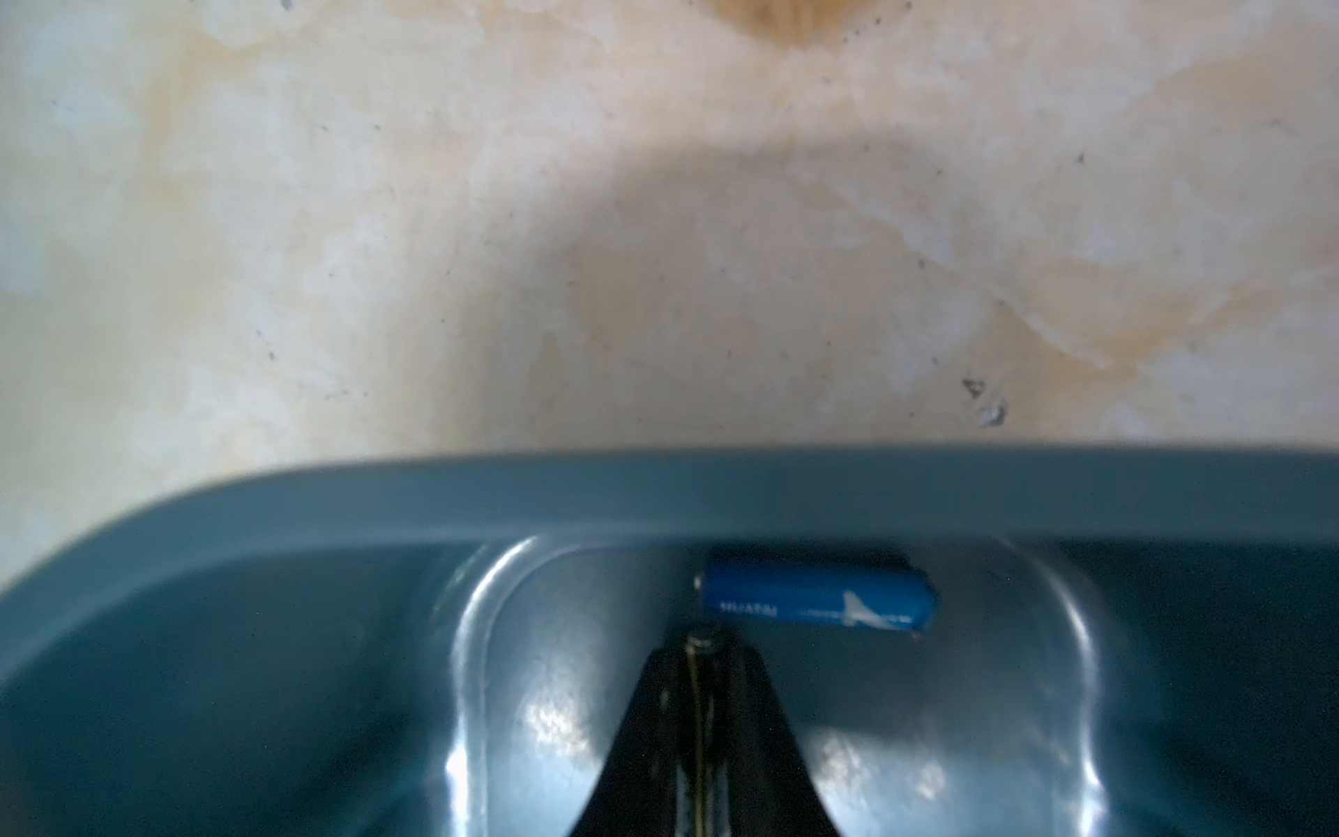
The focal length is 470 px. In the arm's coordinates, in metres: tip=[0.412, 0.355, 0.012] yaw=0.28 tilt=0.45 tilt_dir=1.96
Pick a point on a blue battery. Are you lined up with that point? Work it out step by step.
Blue battery: pixel (814, 598)
Where the gripper would land: (706, 683)
Gap right in the picture ≈ 0.019 m
Gap up in the picture ≈ 0.019 m
Picture right, in the arm's axes = (cos(yaw), sin(yaw)) = (cos(0.28), sin(0.28)) = (0.961, 0.276)
Picture up, in the arm's axes = (-sin(yaw), cos(yaw)) = (-0.276, 0.961)
Move = gap right × picture right + gap up × picture up = 0.019 × (0.961, 0.276) + 0.019 × (-0.276, 0.961) = (0.013, 0.024) m
Goal = tip + move = (0.412, 0.355) + (0.013, 0.024) = (0.425, 0.379) m
Distance to move = √(0.013² + 0.024²) = 0.027 m
Lined up (within 0.02 m)? 0.027 ≥ 0.02, so no
